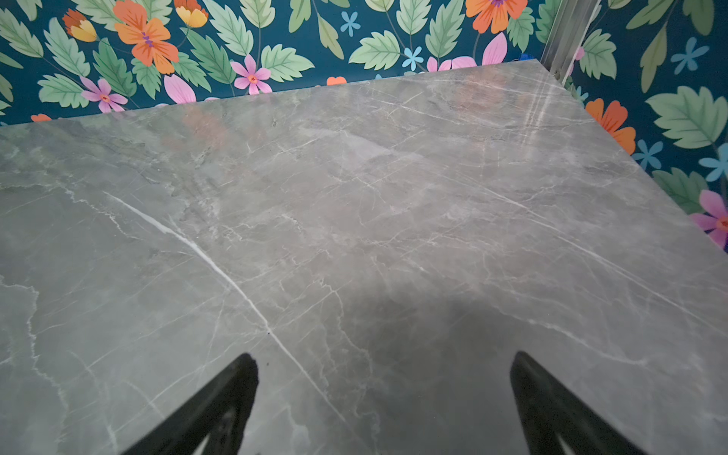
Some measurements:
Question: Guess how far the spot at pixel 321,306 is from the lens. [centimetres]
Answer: 18.5 centimetres

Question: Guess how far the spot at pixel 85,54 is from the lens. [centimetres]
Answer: 37.1 centimetres

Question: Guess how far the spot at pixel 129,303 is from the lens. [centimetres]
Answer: 20.0 centimetres

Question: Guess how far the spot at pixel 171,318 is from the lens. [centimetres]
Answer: 19.0 centimetres

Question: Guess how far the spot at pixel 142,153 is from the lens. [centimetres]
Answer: 33.0 centimetres

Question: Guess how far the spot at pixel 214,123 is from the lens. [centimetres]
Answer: 36.2 centimetres

